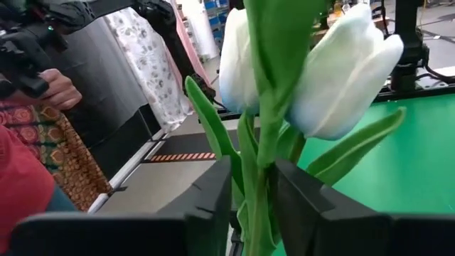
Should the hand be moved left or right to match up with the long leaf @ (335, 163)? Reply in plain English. Compared with the jaws, the long leaf @ (335, 163) is off to the right.
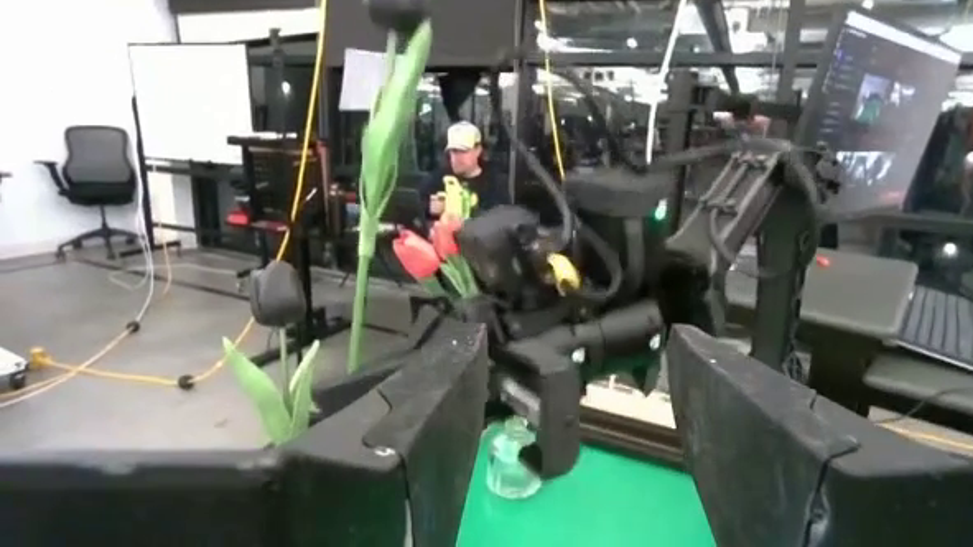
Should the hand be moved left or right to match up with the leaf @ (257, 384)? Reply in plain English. Compared with the jaws, the leaf @ (257, 384) is off to the left.
